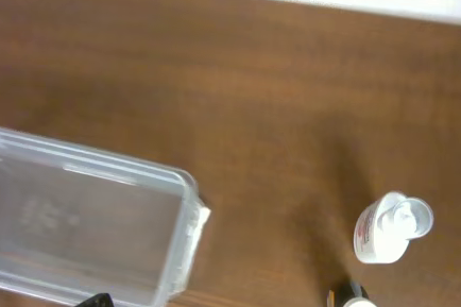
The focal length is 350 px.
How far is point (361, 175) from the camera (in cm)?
40.6
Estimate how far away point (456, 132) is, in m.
0.416
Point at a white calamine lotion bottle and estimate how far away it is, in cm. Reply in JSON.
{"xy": [395, 220], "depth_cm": 26.9}
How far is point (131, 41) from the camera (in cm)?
45.4
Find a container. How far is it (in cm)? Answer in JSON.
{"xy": [74, 219], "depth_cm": 40.0}
